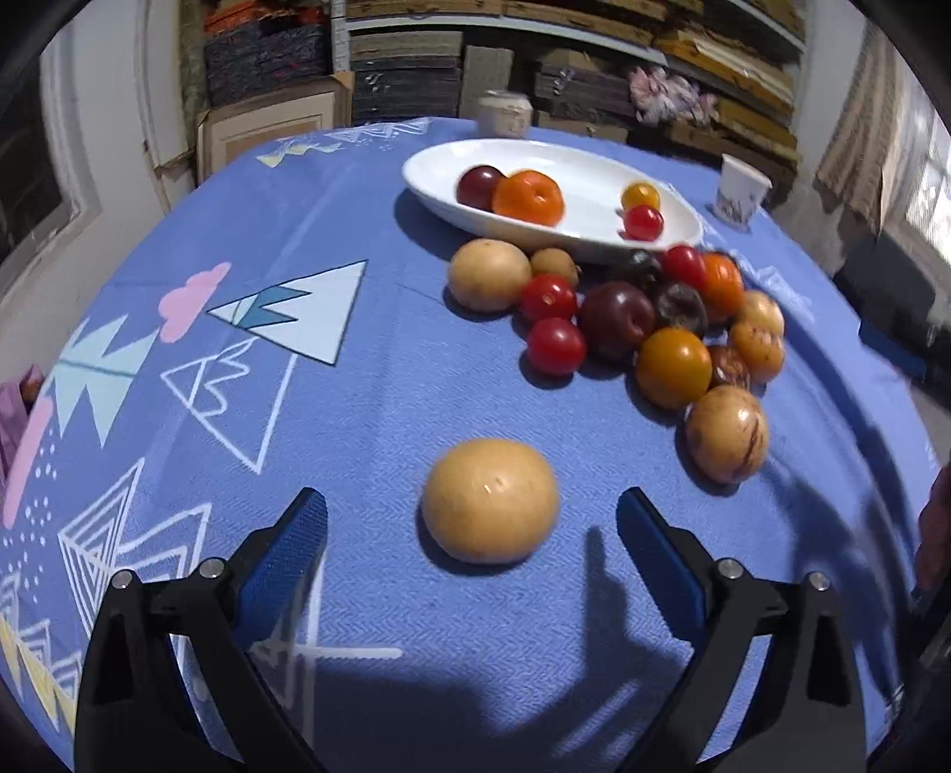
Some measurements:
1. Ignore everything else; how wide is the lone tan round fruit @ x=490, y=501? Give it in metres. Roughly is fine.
Maybe 0.04 metres.
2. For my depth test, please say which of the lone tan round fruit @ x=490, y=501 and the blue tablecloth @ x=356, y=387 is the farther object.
I think the blue tablecloth.
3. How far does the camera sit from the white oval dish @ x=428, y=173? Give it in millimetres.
274 millimetres from the camera.
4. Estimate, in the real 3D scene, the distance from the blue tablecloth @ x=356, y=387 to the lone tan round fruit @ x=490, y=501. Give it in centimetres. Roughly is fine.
Roughly 9 centimetres in a straight line.
